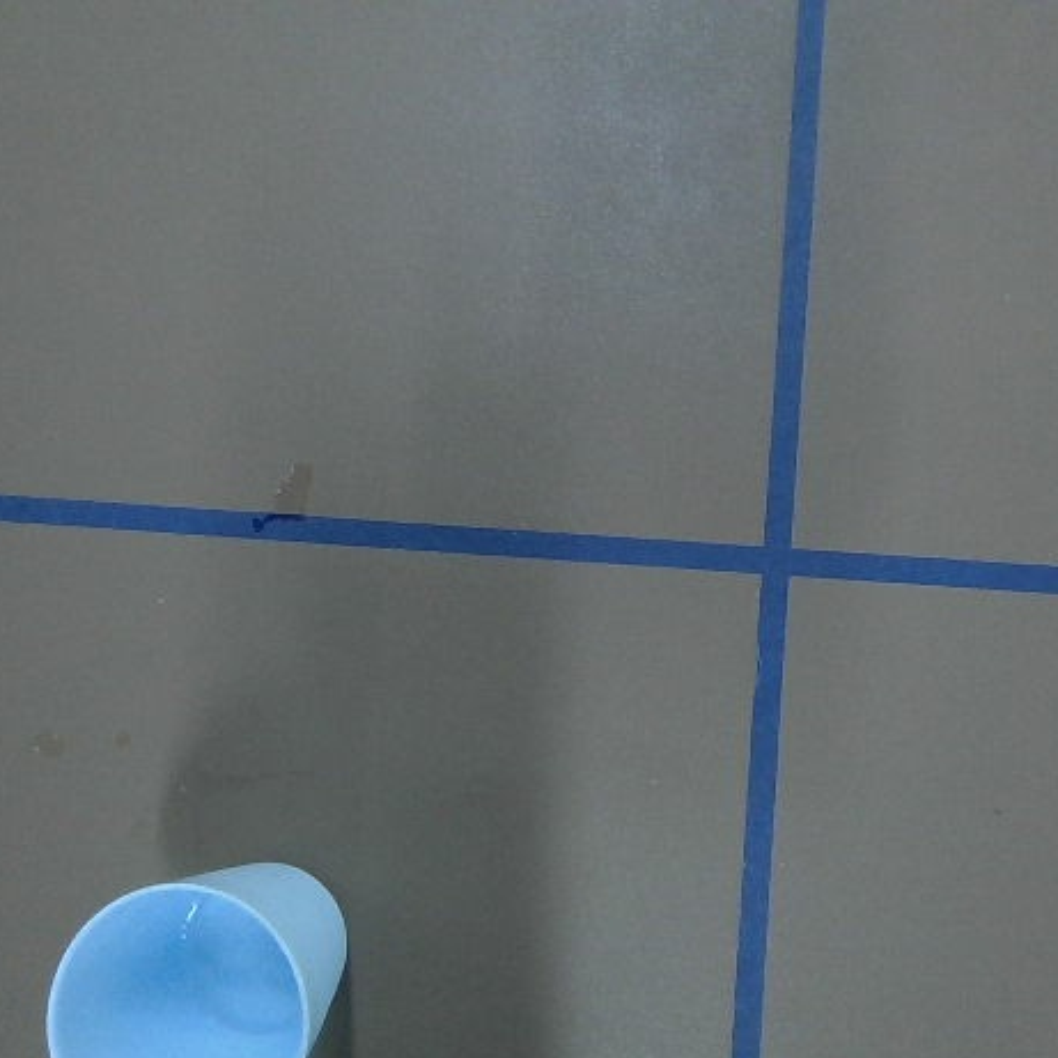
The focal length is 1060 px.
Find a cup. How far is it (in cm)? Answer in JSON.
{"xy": [191, 992], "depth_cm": 36.6}
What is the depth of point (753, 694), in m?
0.378
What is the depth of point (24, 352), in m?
0.399
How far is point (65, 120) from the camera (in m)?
0.405
